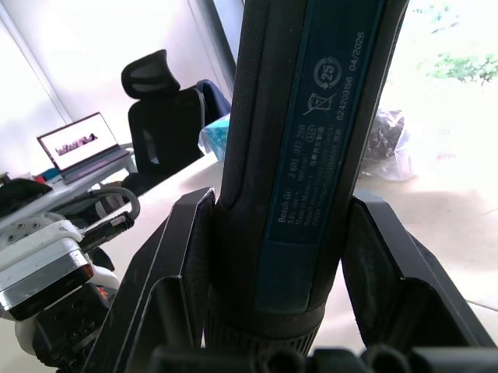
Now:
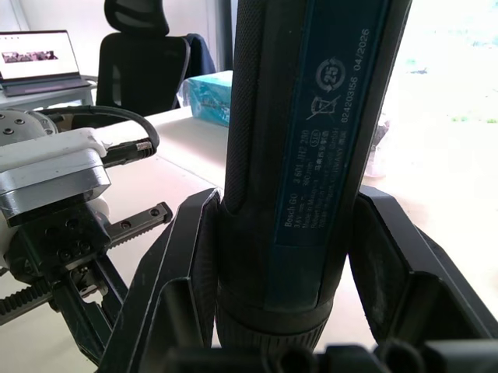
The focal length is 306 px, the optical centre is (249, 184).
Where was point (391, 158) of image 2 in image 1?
[416, 153]
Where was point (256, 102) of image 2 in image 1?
on the gripper
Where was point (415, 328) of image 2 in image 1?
on the gripper
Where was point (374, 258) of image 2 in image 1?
on the gripper
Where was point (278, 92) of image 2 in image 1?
on the gripper
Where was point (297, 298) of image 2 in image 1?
on the gripper
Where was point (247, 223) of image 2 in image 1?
on the gripper
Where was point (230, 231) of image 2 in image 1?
on the gripper
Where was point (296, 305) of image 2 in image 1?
on the gripper
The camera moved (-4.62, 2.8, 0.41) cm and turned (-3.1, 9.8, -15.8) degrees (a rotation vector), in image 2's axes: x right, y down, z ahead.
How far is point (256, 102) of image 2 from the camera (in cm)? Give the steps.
Same point in image 1: it moves with the camera, so can't triangulate
Estimated depth ≈ 6.4 cm
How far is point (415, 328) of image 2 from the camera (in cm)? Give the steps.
Same point in image 1: it moves with the camera, so can't triangulate
Estimated depth ≈ 6.1 cm
